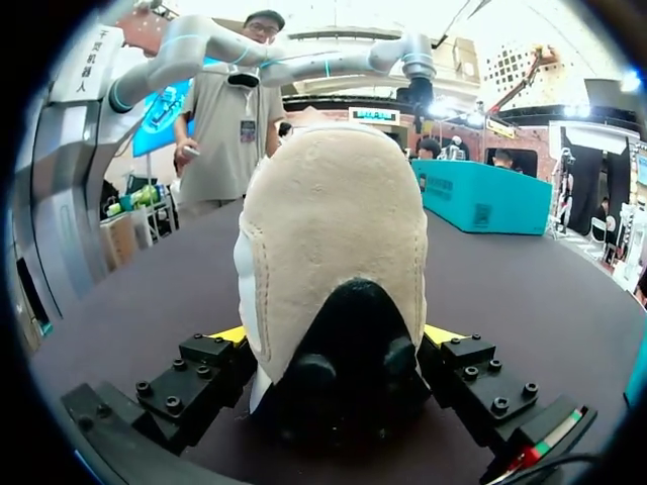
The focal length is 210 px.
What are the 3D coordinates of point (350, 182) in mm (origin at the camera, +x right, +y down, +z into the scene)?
(4, -19, 60)

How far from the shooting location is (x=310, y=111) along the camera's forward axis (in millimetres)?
6081

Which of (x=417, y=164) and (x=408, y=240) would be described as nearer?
(x=408, y=240)

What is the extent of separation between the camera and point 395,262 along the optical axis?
0.063 metres

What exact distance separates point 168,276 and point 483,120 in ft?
23.624

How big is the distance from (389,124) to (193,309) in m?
7.384

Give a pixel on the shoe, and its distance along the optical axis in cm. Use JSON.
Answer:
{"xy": [334, 253], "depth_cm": 6.0}

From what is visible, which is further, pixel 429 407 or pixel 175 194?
pixel 175 194

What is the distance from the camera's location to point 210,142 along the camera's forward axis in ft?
2.294

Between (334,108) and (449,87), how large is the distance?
12.725 ft

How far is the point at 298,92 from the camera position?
5683 mm

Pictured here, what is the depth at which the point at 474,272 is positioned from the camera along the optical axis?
0.227m

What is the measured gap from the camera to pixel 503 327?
134 millimetres

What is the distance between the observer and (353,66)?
53.0cm

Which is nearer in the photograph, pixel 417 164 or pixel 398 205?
pixel 398 205

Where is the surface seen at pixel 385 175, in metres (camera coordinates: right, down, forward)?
(0.015, -0.022, 0.061)

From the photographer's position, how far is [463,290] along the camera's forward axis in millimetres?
194

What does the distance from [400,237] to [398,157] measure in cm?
2.6
